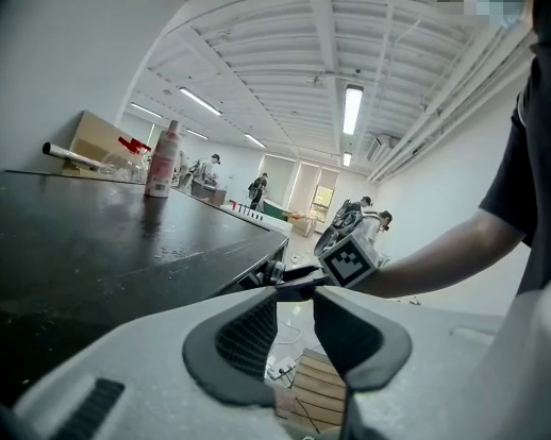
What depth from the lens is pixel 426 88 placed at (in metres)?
1.00

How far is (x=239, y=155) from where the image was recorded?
4905 mm

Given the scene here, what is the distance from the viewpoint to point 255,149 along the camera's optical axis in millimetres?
4712

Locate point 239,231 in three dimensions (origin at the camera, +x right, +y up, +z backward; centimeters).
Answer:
(-8.0, -2.5, -36.2)

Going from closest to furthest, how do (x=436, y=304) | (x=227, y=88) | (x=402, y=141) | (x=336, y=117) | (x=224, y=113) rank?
(x=436, y=304) < (x=402, y=141) < (x=336, y=117) < (x=227, y=88) < (x=224, y=113)

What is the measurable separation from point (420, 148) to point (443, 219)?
160.6 cm

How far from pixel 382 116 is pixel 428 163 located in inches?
42.05

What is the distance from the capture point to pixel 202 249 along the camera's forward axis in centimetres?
23.1

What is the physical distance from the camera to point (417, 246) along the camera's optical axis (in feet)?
5.26

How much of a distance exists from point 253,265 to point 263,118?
169.02 inches

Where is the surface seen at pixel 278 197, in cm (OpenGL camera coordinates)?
(7.1, 67.2, -468.7)

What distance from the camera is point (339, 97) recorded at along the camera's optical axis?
71.27 inches

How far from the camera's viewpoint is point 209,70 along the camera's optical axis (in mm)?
2048

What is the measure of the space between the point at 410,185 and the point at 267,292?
10.936ft

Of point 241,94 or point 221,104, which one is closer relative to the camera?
point 241,94

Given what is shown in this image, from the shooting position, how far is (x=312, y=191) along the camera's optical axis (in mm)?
4338

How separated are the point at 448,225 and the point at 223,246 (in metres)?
2.03

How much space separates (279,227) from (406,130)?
290.1 centimetres

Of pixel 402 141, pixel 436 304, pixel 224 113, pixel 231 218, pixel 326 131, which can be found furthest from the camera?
pixel 224 113

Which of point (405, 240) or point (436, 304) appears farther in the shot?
point (405, 240)

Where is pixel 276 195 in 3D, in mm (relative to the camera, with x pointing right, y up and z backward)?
(8, 737, -4702)

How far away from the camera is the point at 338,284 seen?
8.66 inches
